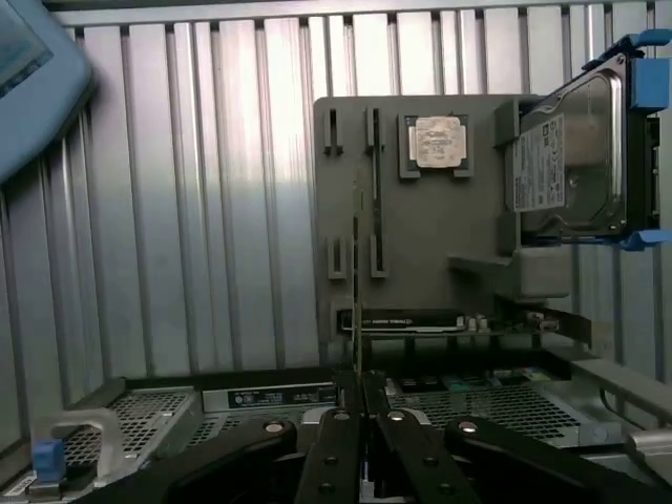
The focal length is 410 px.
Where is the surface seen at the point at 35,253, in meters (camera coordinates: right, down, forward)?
(-0.265, -0.003, 0.361)

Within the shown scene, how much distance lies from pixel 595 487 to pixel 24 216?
17.19 inches

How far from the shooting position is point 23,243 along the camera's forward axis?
14.20 inches

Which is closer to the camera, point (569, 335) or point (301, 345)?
point (569, 335)

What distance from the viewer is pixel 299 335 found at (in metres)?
0.37

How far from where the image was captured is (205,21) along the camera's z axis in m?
0.36

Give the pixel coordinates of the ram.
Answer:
(357, 285)

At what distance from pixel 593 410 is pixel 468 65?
0.29 meters

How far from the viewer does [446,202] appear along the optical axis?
36.4cm

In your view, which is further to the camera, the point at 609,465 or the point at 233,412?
the point at 233,412

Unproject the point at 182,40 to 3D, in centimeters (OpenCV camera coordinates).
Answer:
(-13.5, -19.1, 36.2)

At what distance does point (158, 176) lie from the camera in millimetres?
364

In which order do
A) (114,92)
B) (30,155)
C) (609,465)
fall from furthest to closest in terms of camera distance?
(114,92) > (30,155) > (609,465)

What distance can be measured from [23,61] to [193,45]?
0.433 ft

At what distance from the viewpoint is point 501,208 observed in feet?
1.20

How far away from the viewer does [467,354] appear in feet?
1.23

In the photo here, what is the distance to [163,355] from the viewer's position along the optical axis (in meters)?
0.37

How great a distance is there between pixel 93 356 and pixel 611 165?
0.42 m
